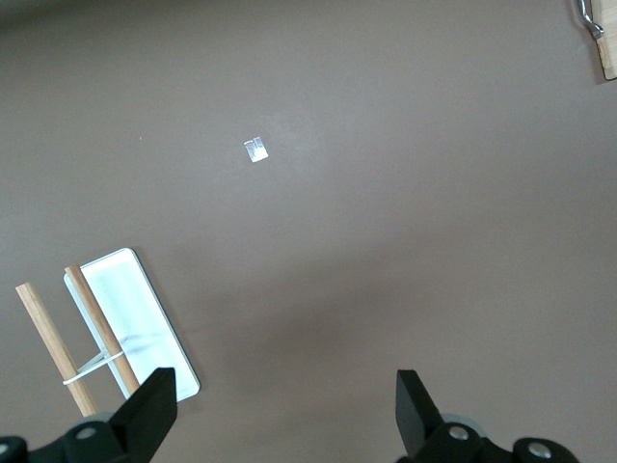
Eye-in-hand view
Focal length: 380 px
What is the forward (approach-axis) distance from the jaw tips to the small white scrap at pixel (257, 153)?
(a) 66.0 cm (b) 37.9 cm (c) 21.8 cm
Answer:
b
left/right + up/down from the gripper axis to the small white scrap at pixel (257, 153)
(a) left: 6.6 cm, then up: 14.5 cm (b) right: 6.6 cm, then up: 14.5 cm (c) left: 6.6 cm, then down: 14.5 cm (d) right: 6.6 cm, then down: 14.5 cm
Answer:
a
